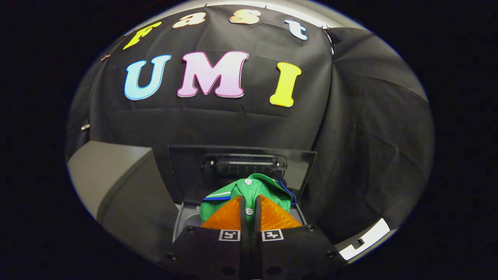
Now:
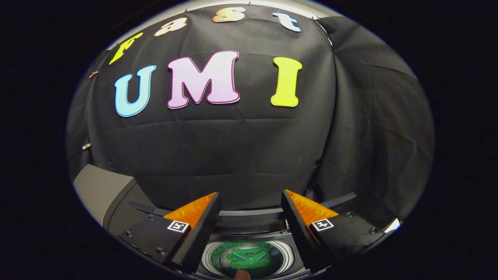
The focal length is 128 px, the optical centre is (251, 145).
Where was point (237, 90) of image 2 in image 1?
[242, 87]
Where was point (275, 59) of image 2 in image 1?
[279, 63]
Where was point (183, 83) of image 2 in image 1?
[194, 75]
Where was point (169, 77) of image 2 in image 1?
[182, 68]
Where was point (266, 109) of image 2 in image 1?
[265, 106]
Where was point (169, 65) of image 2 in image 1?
[184, 57]
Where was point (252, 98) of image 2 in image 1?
[254, 95]
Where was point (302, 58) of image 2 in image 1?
[302, 65]
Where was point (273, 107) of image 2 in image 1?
[271, 105]
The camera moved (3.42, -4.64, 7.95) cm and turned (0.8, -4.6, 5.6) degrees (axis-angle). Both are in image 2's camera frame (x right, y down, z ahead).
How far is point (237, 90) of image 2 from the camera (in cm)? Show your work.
Match in image 1: (242, 87)
Lens distortion: too large to triangulate
Depth by eye ≈ 55.0 cm
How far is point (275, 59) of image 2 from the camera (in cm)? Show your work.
Match in image 1: (279, 63)
Lens distortion: too large to triangulate
Depth by eye ≈ 50.5 cm
